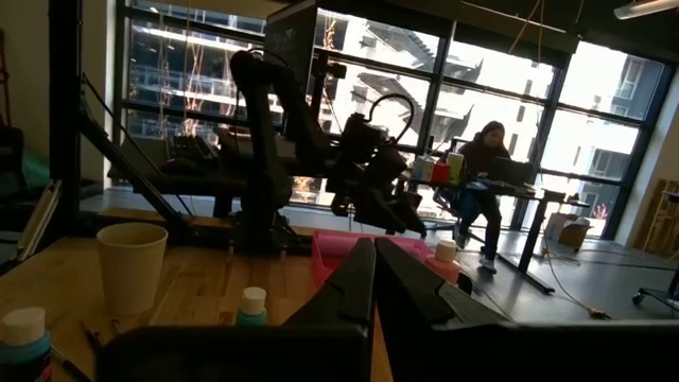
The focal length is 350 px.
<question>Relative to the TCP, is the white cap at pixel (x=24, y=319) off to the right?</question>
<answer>No.</answer>
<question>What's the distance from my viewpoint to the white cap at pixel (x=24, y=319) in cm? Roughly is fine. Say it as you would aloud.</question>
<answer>Twenty-nine centimetres.</answer>
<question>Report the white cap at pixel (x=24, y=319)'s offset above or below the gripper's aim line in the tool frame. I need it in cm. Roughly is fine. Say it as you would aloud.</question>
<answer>Down: fifteen centimetres.</answer>
